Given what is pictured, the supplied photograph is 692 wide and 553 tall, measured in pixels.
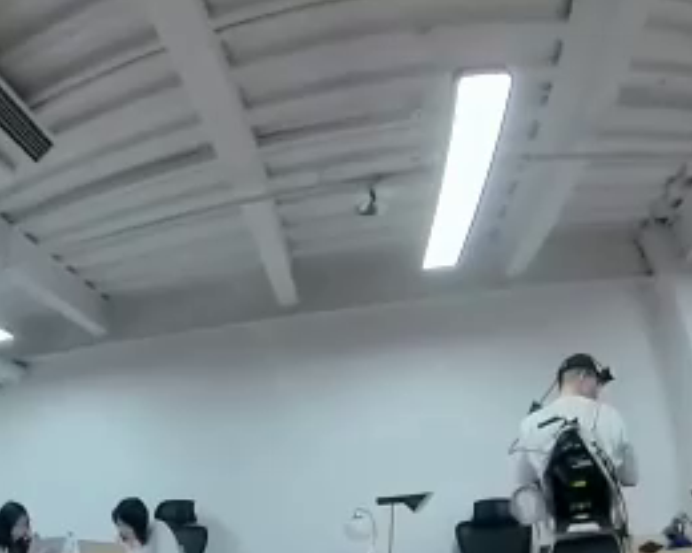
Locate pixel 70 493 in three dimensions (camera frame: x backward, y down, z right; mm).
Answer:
(-2349, 1716, -2120)

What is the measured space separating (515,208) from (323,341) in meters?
1.578

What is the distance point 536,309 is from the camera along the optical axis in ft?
10.270

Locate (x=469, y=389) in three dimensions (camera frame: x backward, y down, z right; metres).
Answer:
(-2.848, 0.729, 0.874)

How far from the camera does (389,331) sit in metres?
3.042

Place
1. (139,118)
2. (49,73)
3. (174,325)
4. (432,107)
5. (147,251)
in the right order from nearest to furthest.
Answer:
1. (49,73)
2. (139,118)
3. (432,107)
4. (147,251)
5. (174,325)

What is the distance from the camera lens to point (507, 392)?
284.2 cm

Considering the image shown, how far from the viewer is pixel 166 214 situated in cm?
239.7

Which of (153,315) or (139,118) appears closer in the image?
(139,118)

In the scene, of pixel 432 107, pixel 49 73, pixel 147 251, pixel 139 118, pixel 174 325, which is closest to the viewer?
pixel 49 73

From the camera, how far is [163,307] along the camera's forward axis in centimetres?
311.0

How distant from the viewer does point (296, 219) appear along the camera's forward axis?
8.973ft

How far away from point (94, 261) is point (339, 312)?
188.9 centimetres

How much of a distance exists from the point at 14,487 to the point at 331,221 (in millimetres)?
3495

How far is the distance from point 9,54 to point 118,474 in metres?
2.863

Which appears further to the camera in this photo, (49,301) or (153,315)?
(153,315)

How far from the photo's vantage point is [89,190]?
2011mm

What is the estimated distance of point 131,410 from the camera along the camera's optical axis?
2720 mm

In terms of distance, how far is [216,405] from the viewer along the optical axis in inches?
108.59

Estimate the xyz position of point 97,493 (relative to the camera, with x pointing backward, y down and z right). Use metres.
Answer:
(-2.372, 1.671, -1.847)

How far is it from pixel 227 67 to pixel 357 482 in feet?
8.057

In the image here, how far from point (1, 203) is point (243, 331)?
1.959 meters

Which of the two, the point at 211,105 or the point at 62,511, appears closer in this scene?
the point at 211,105
